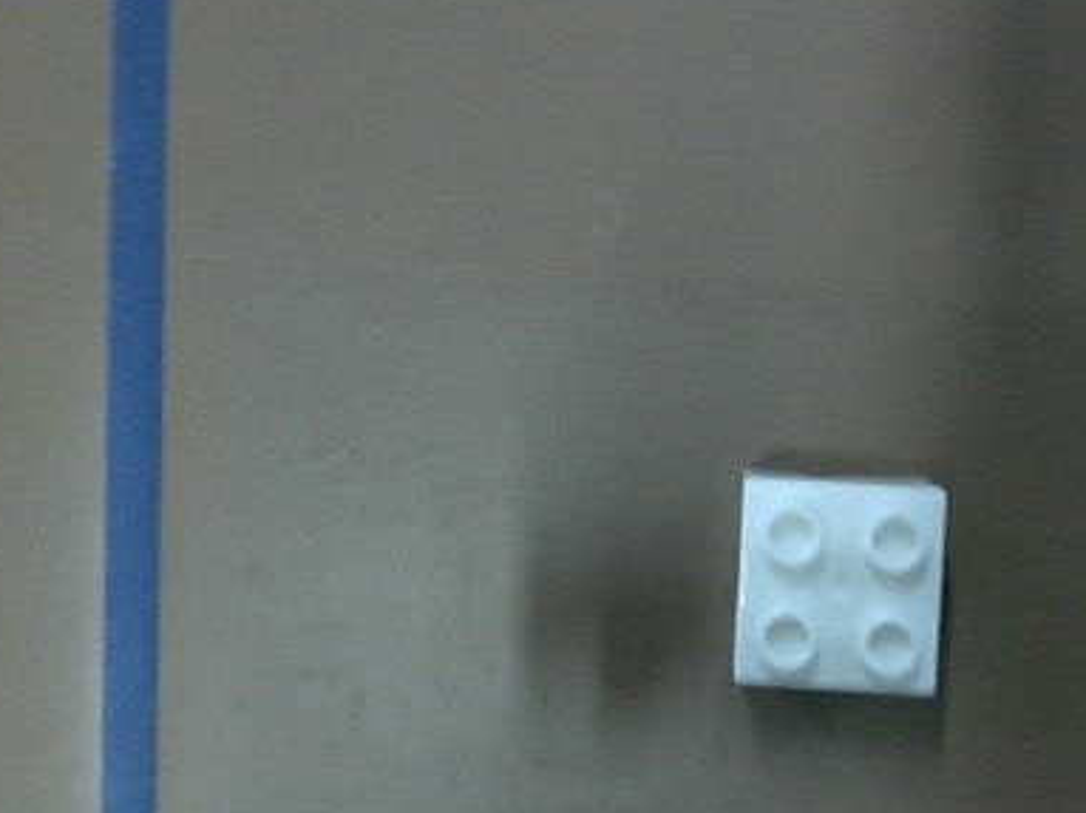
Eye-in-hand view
Question: How broad is the white block? No need to be exact.
Answer: Around 31 mm, I'd say.

Question: What's the distance from my viewpoint to the white block? No need to be exact.
Answer: Roughly 209 mm from the viewpoint.

